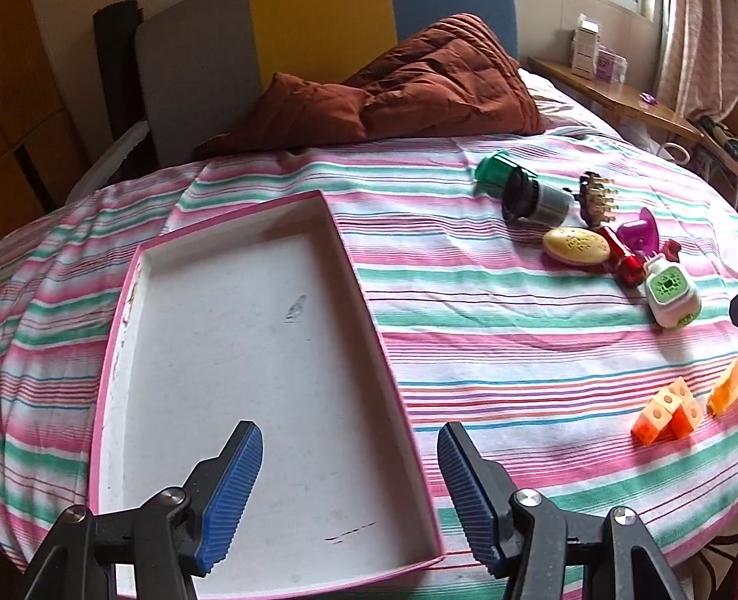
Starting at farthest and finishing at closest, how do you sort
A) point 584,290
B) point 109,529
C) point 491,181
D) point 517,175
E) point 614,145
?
point 614,145, point 491,181, point 517,175, point 584,290, point 109,529

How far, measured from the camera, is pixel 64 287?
0.316 m

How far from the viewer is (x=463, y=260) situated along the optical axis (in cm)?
28.9

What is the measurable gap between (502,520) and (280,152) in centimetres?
48.5

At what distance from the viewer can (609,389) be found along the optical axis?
20.3 cm

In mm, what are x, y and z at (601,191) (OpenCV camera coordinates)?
(244, -119, 300)

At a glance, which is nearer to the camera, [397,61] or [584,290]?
[584,290]

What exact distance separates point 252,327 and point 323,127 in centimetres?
30.3

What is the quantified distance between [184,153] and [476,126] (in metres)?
0.884

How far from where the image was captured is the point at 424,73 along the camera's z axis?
0.480 m

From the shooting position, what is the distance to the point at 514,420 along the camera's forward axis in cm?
19.0

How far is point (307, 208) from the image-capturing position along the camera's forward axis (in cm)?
31.3

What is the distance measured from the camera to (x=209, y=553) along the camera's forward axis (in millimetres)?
57

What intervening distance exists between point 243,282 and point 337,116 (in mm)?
273

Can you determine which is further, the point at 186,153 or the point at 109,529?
the point at 186,153

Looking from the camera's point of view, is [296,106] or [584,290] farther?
[296,106]

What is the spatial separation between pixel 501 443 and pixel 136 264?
0.330 metres

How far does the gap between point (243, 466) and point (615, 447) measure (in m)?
0.217

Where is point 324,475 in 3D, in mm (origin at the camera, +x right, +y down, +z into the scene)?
(-24, 95, 174)

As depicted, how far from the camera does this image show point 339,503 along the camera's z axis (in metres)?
0.163

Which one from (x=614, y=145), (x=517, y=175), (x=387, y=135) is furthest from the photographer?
(x=614, y=145)

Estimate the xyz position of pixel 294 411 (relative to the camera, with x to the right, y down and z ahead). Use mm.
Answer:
(-44, 67, 201)

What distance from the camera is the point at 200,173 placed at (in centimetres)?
43.2
